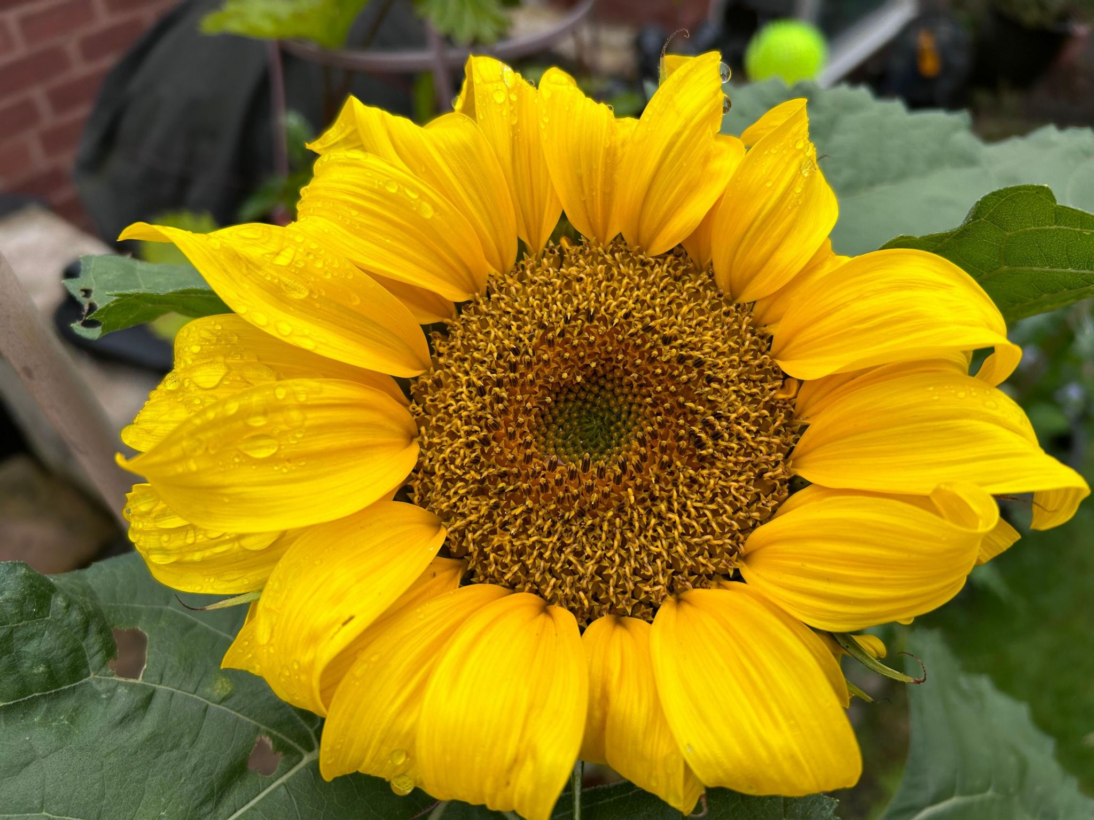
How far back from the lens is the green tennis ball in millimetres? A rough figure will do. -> 867
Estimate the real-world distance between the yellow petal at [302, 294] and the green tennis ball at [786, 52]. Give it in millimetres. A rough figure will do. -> 600
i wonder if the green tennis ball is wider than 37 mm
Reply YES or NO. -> YES
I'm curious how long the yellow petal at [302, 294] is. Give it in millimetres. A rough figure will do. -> 86
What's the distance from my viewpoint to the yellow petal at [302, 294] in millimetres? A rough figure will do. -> 352
